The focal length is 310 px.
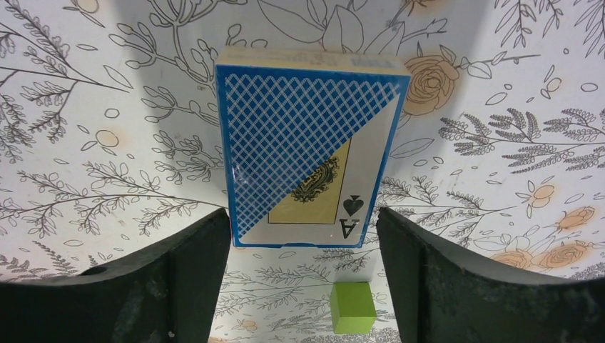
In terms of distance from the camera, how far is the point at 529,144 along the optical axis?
149 millimetres

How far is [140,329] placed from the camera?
0.068 m

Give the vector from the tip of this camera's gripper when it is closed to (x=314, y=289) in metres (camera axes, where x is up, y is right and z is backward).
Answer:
(-0.063, 0.008, -0.069)

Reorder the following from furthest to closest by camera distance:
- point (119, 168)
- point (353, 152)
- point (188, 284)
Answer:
point (119, 168) → point (353, 152) → point (188, 284)

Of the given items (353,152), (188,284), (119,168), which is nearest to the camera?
(188,284)

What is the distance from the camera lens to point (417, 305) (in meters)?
0.095

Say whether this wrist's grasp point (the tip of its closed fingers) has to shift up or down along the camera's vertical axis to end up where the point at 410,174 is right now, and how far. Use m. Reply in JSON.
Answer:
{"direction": "up", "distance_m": 0.019}

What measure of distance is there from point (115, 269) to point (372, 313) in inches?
6.54

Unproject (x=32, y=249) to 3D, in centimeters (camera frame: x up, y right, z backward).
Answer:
(-4.3, -15.8, -17.6)

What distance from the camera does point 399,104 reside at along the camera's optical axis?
10.8cm

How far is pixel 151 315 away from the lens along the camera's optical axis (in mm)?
73

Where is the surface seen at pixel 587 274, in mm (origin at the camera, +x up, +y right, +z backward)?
(-73, 207, -224)

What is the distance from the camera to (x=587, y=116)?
0.460 feet

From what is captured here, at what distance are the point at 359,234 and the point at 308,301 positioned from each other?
10.4cm

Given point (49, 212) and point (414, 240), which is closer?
point (414, 240)

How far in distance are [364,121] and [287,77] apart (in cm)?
3.2

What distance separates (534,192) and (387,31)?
0.128 metres

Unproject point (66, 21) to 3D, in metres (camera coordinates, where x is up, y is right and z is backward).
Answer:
(0.053, -0.082, -0.105)

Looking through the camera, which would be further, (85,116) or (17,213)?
(17,213)

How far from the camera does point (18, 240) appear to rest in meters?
0.171

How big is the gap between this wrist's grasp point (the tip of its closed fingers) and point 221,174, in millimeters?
44

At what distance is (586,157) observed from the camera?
0.509 feet

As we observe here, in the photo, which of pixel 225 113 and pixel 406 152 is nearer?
pixel 225 113

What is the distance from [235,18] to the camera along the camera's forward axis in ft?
0.352

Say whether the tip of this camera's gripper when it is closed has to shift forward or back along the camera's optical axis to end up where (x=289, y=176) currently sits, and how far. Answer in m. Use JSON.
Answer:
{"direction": "back", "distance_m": 0.027}

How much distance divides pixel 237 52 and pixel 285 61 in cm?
1.8

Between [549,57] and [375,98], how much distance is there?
0.258ft
